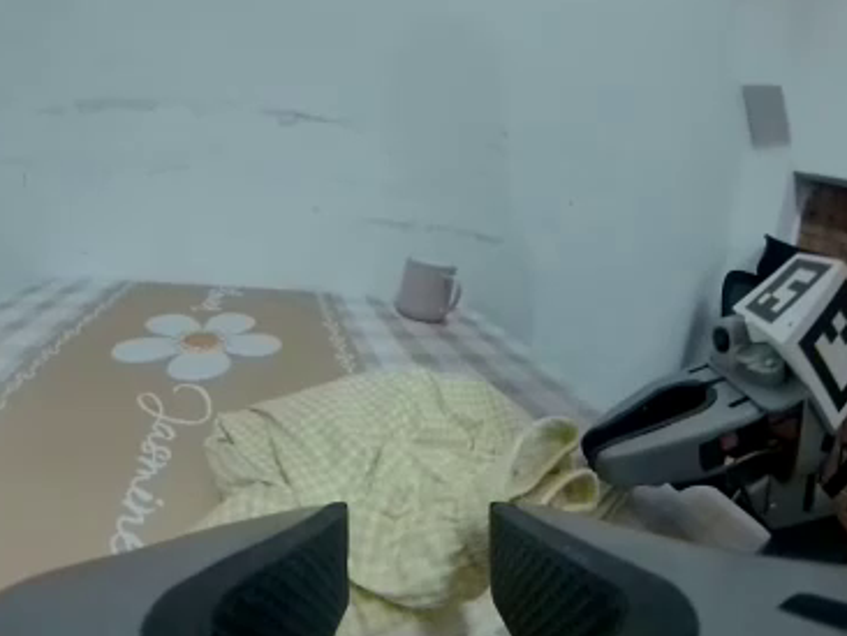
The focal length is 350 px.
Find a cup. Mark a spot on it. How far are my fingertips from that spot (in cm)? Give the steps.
Where the fingertips would meet: pixel (442, 500), depth ≈ 11.0 cm
Cup: pixel (429, 292), depth ≈ 53.0 cm
Ahead = object depth − fingertip depth = 53.0 − 11.0 = 42.0 cm
Right of the fingertips ≈ 0.9 cm
Down from the fingertips ≈ -12.6 cm
Total distance = √(ahead² + right² + down²) = √(42.0² + 0.9² + (-12.6)²) = 43.9 cm
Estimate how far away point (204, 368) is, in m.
0.299
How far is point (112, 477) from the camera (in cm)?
16.2
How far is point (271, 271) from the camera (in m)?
0.557
